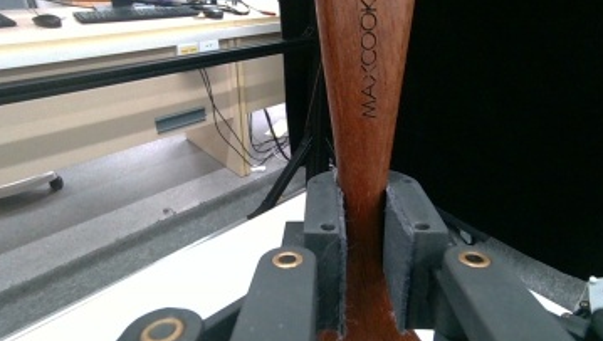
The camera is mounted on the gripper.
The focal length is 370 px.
If I'm looking through this camera, how far away is the surface at (355, 131)?
A. 5 centimeters
B. 9 centimeters
C. 16 centimeters
Answer:
B. 9 centimeters
If I'm looking through this camera, how far away is the surface at (571, 29)?
A. 75 centimeters
B. 210 centimeters
C. 126 centimeters
Answer:
A. 75 centimeters
If I'm looking through this camera, how far away is the surface at (333, 19)?
A. 8 centimeters
B. 47 centimeters
C. 26 centimeters
D. 14 centimeters
Answer:
A. 8 centimeters
If I'm looking through this camera, how far away is the surface at (86, 220)?
A. 156 centimeters
B. 75 centimeters
Answer:
A. 156 centimeters
If I'm looking through this camera, how far away is the surface at (22, 303)?
A. 121 centimeters
B. 205 centimeters
C. 72 centimeters
Answer:
A. 121 centimeters
If I'm looking through this camera, how far away is the surface at (563, 22)?
A. 17 centimeters
B. 161 centimeters
C. 36 centimeters
D. 76 centimeters
Answer:
D. 76 centimeters
How far from the camera would you say the surface at (141, 197) is?
A. 171 centimeters
B. 545 centimeters
C. 95 centimeters
D. 305 centimeters
Answer:
A. 171 centimeters
How much is the distance from the surface at (563, 22) to the surface at (141, 197)?
A. 103 centimeters
B. 166 centimeters
Answer:
B. 166 centimeters
